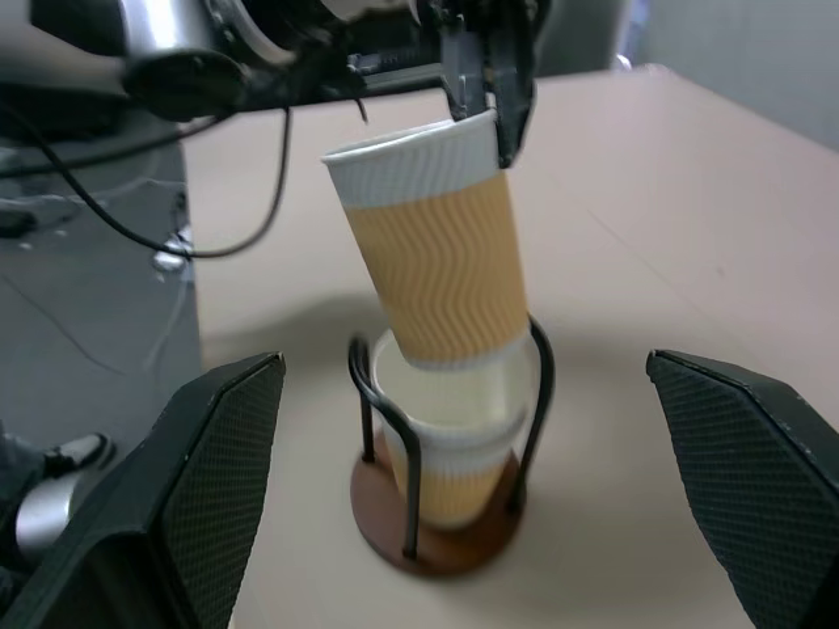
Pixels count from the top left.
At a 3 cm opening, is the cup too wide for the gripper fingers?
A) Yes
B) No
A
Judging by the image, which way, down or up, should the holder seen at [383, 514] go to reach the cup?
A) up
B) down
A
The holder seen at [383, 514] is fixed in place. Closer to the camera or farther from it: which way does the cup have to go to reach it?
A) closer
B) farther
B
